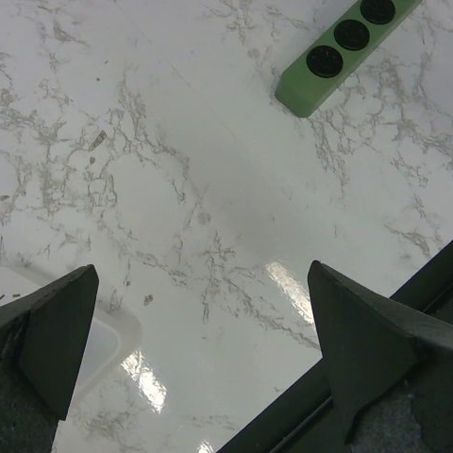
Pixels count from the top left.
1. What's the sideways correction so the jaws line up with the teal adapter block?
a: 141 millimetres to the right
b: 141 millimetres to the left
a
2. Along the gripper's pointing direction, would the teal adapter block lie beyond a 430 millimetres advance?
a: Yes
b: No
b
